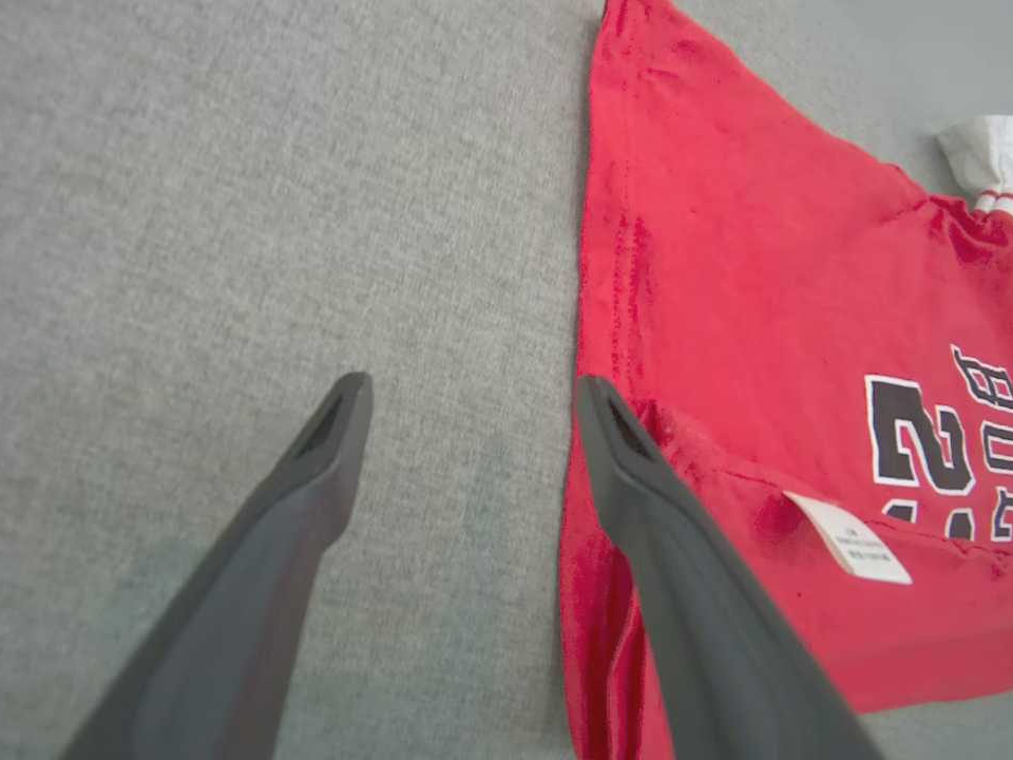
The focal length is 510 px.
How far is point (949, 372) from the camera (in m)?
0.23
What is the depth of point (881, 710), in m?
0.20
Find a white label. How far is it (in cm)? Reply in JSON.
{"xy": [860, 550], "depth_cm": 14.9}
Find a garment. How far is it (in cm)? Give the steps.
Location: (841, 323)
Edges: (812, 124), (878, 708)
Apparent size = sqrt((878 - 812)**2 + (708 - 124)**2) = 588 px
Real size ~ 24.6 cm
Depth = focal length * real size / apparent size = 510 * 24.6 / 588 = 21.3 cm
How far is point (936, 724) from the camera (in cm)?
21.0
